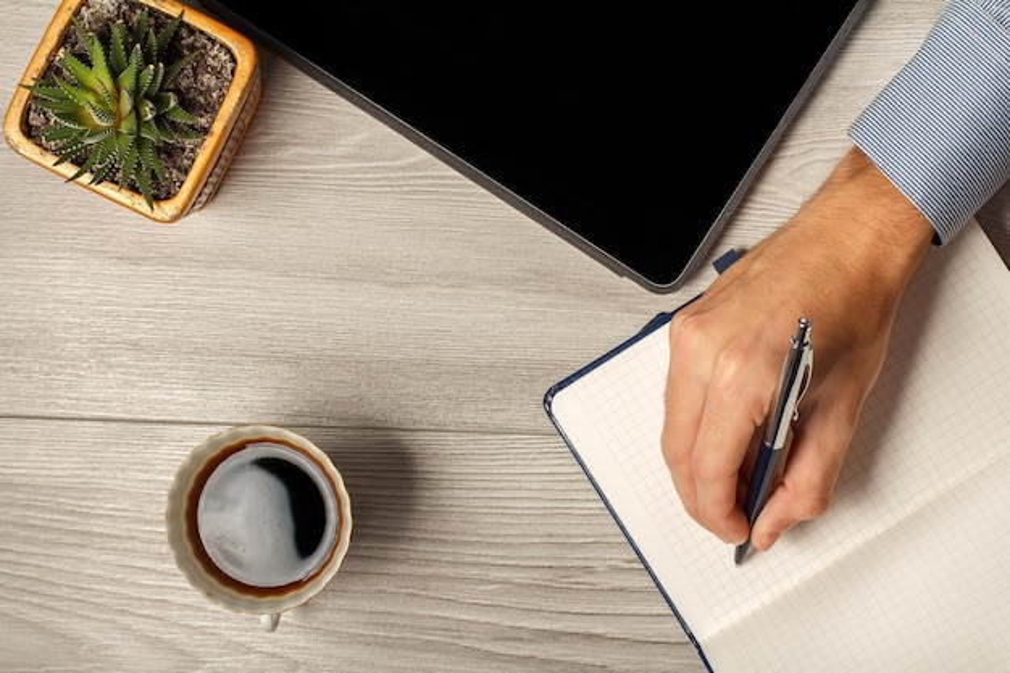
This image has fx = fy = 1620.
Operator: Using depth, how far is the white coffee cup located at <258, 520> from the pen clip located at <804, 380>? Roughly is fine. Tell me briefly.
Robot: ~12 in
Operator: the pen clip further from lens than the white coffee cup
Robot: Nope.
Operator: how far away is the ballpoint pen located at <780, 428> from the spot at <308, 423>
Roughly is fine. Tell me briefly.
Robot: Around 11 in, point to point.
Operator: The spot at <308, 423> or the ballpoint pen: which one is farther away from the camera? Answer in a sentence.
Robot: It's the spot at <308, 423>.
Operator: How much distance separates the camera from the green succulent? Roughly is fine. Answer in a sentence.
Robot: Its depth is about 32 in.
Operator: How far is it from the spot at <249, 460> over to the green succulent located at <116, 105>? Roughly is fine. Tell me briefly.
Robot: Straight line: 8 in.
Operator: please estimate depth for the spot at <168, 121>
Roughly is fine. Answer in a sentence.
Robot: It's roughly 33 in from the lens.
